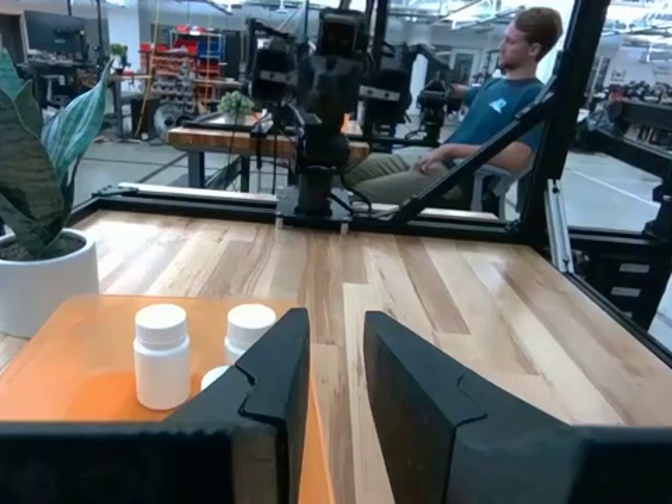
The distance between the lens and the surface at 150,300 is thirty-five centimetres.
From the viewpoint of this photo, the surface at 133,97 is four hundred fourteen centimetres away.
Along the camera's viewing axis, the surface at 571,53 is sixty-seven centimetres out.
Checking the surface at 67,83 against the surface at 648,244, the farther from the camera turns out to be the surface at 67,83.
